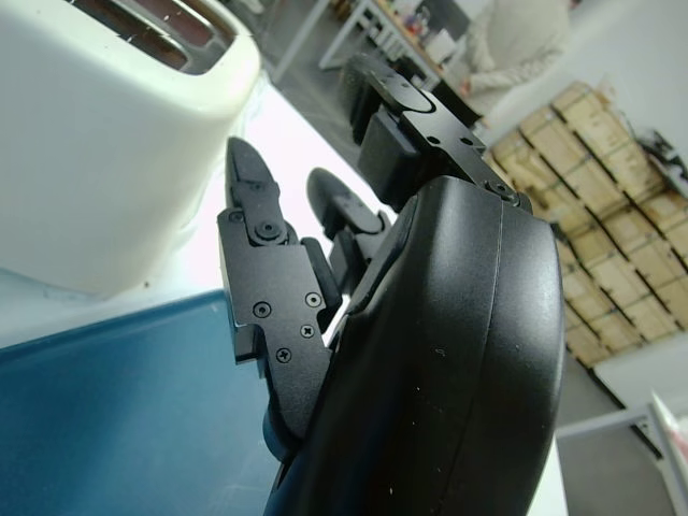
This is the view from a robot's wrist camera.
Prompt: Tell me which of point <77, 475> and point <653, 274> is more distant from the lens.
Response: point <653, 274>

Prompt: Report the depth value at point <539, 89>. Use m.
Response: 2.70 metres

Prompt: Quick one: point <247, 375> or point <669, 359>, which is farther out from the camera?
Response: point <669, 359>

